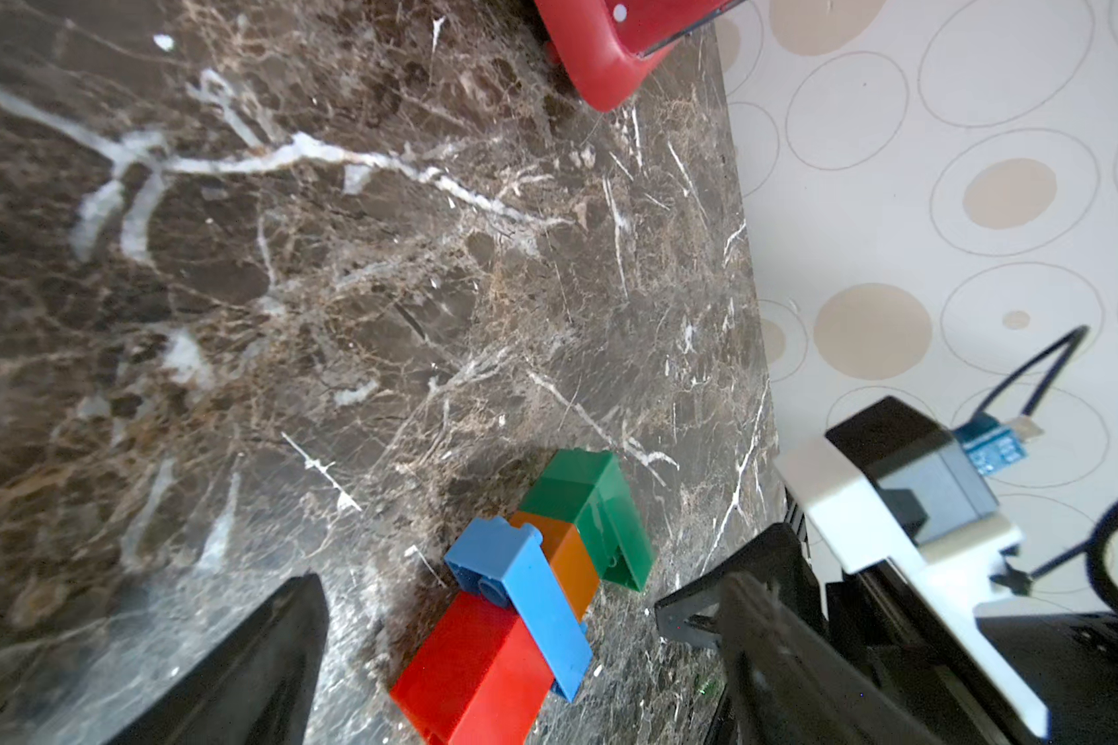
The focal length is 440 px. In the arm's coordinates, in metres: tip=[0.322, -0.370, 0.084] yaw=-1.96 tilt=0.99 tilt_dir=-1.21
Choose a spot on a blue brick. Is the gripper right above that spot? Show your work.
Blue brick: at (498, 564)
Spot straight below the gripper: (351, 540)
Offset right in the picture: about 0.039 m
Offset up in the picture: about -0.011 m
Picture right, in the arm's axes = (cos(yaw), sin(yaw)) = (cos(-1.96), sin(-1.96)) = (-0.379, -0.925)
Picture up, in the arm's axes = (-sin(yaw), cos(yaw)) = (0.925, -0.379)
Move = offset right * picture right + offset up * picture up = 0.039 * (-0.379, -0.925) + (-0.011) * (0.925, -0.379) = (-0.025, -0.032) m
New position = tip + move = (0.322, -0.370) + (-0.025, -0.032) = (0.297, -0.402) m
Distance to move = sqrt((-0.025)^2 + (-0.032)^2) = 0.041 m
Lined up (within 0.02 m)? 0.041 >= 0.02, so no
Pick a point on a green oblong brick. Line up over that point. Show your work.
Green oblong brick: at (578, 492)
Spot straight below the gripper: (351, 540)
Offset right in the picture: about 0.087 m
Offset up in the picture: about 0.006 m
Picture right, in the arm's axes = (cos(yaw), sin(yaw)) = (cos(-1.96), sin(-1.96)) = (-0.379, -0.925)
Picture up, in the arm's axes = (-sin(yaw), cos(yaw)) = (0.925, -0.379)
Move = offset right * picture right + offset up * picture up = 0.087 * (-0.379, -0.925) + 0.006 * (0.925, -0.379) = (-0.027, -0.083) m
New position = tip + move = (0.322, -0.370) + (-0.027, -0.083) = (0.295, -0.453) m
Distance to move = sqrt((-0.027)^2 + (-0.083)^2) = 0.087 m
Lined up to begin with (within 0.02 m)? 0.087 >= 0.02, so no
